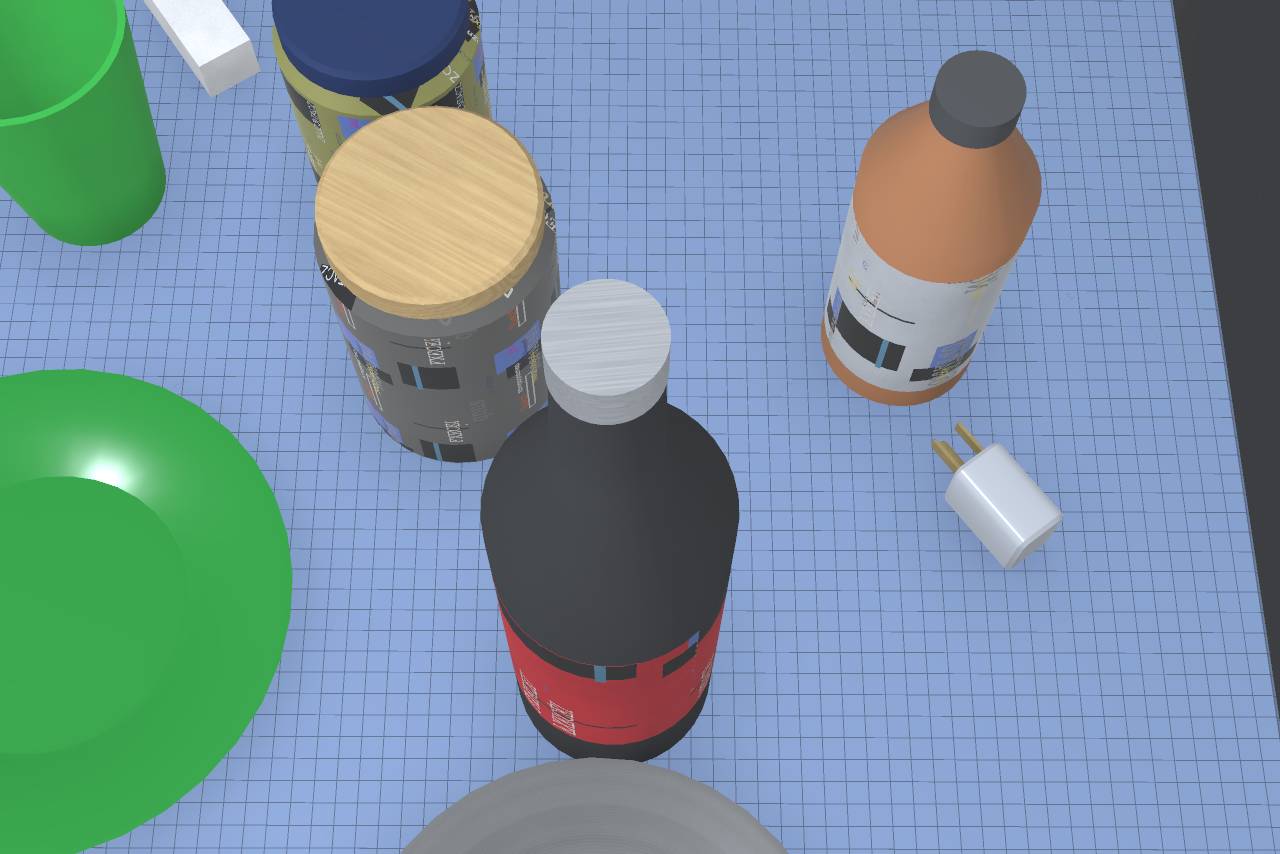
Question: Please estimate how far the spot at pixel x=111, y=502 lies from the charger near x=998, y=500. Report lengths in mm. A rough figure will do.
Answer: 357 mm

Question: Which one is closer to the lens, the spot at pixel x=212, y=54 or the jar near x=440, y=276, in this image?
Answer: the jar near x=440, y=276

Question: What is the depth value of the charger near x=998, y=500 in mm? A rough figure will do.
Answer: 659 mm

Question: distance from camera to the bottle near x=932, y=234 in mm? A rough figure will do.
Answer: 587 mm

